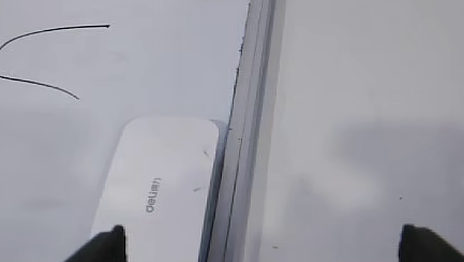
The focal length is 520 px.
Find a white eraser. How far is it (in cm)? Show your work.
Position in the image: (159, 184)
Endpoints: (98, 210), (208, 226)
Span in pixels = √((208 − 98)² + (226 − 210)²) = 111 px
Actual span ≈ 6.2 cm
Distance = focal length × actual span / span in pixels = 520 × 6.2 / 111 = 29.0 cm
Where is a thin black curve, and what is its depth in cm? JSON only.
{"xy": [85, 27], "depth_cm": 43.3}
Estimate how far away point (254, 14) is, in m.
0.436
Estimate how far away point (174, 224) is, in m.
0.290
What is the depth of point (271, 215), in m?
0.342
